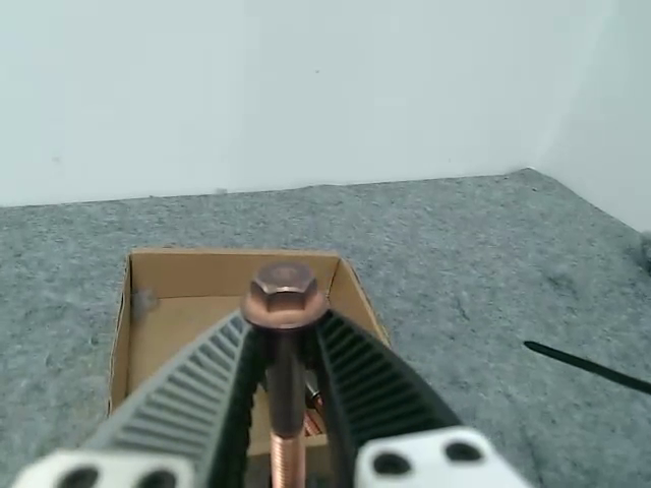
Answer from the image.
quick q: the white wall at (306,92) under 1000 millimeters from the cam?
yes
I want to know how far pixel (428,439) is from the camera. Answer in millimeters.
76
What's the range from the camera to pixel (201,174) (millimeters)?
602
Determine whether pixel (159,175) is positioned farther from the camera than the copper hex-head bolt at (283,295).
yes
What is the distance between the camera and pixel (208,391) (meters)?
0.090
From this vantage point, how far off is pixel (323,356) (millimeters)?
104
